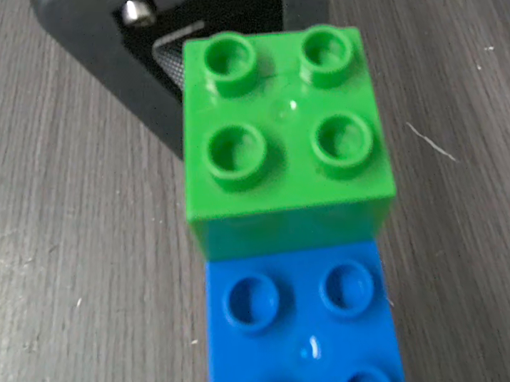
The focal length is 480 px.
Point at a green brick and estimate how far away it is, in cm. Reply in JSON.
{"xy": [286, 156], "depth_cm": 7.4}
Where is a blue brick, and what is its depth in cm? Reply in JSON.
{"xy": [305, 364], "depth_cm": 7.5}
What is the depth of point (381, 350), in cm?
7.7
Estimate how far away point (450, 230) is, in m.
0.171
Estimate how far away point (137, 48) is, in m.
0.110
